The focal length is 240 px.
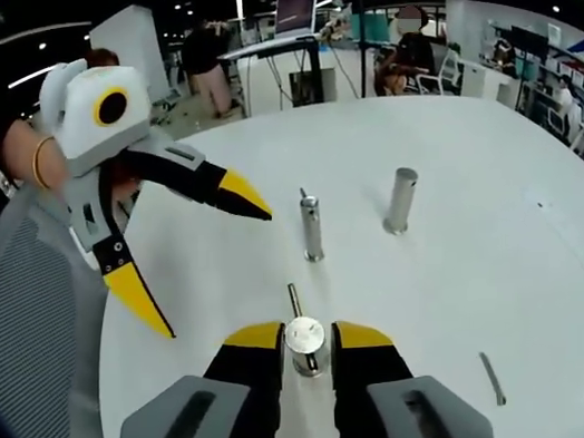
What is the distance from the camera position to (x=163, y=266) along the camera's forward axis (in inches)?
8.76

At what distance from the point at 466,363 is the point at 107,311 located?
33.6 centimetres

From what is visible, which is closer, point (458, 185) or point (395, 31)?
point (458, 185)

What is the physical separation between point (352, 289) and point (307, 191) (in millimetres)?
138

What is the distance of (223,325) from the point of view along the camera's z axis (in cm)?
17.1

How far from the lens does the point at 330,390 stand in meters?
0.126

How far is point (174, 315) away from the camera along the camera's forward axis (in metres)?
0.180

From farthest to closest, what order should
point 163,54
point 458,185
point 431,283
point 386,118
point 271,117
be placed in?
point 163,54, point 271,117, point 386,118, point 458,185, point 431,283

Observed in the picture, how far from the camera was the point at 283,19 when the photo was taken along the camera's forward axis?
592 mm

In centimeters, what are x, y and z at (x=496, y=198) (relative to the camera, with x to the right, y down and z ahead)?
(27.3, -2.7, 22.7)

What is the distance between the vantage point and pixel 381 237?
215 millimetres

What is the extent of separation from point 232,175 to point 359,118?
1.165 ft

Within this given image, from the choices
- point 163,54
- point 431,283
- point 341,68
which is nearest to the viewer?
point 431,283

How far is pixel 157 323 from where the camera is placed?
0.391 ft

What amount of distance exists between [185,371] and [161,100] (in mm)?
4290

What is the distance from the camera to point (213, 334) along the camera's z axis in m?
0.166

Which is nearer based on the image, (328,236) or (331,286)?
(331,286)

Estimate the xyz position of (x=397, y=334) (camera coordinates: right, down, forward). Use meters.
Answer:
(0.077, 0.086, 0.147)

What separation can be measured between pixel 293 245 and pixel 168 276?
0.132m

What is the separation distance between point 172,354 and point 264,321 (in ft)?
0.281

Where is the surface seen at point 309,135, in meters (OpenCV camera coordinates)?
(0.030, -0.146, 0.395)

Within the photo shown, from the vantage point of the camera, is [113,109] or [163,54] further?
[163,54]

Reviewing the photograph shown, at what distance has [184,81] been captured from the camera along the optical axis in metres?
3.853
